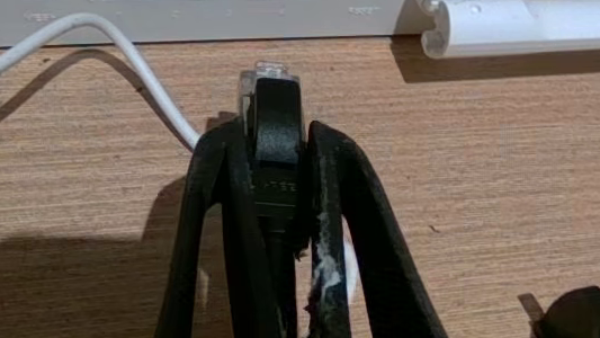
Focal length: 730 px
measured depth of the point at x=105, y=49 = 178 mm.
measured depth of the point at x=48, y=175 = 153 mm.
measured depth of the point at x=157, y=7 = 171 mm.
measured depth of the point at x=536, y=312 = 165 mm.
